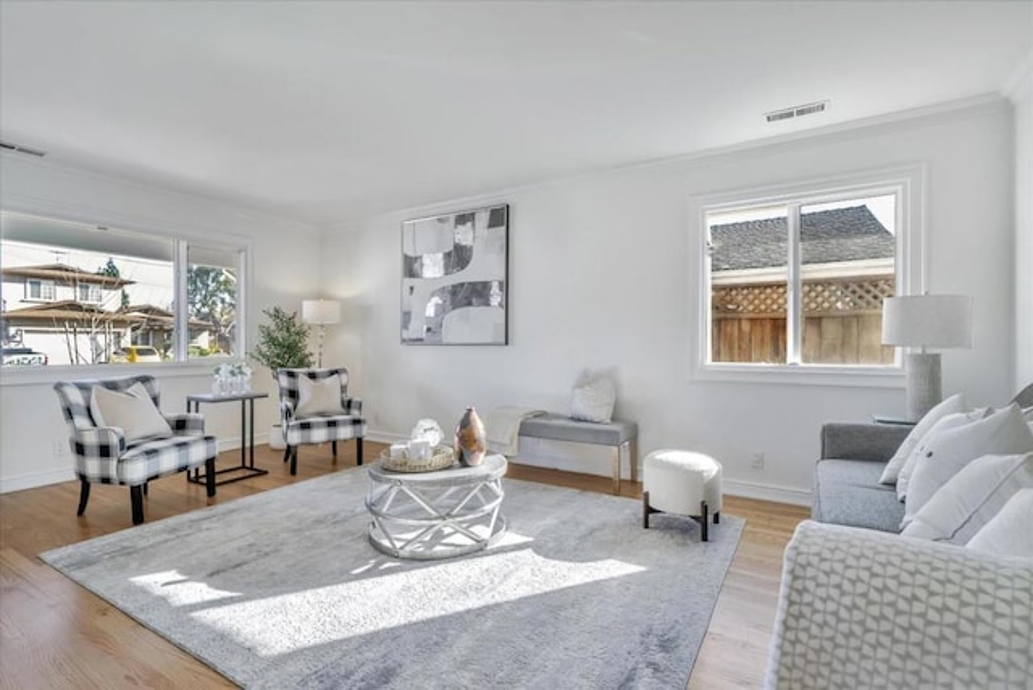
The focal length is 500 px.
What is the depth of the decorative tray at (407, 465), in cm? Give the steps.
Edges: (379, 462), (455, 457)
Real span ~ 39.7 cm
Span in pixels = sqrt((455 - 379)**2 + (462 - 457)**2) = 76 px
Distance from the camera = focal length * real span / span in pixels = 500 * 39.7 / 76 = 261.2 cm
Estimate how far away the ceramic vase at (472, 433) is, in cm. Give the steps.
Edges: (469, 407), (471, 467)
Real span ~ 32.5 cm
Span in pixels = sqrt((471 - 469)**2 + (467 - 407)**2) = 60 px
Distance from the camera = focal length * real span / span in pixels = 500 * 32.5 / 60 = 270.8 cm
